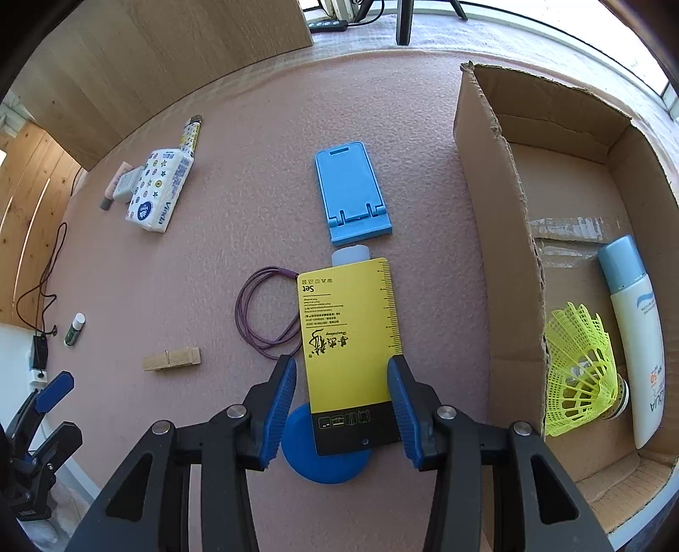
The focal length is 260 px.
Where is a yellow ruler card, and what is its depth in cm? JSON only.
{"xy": [347, 305], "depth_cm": 12.7}
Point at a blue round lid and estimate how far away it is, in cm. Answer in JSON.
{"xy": [338, 468], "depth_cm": 11.5}
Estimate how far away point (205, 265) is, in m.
0.174
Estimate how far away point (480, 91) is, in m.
0.082
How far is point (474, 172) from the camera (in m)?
0.121
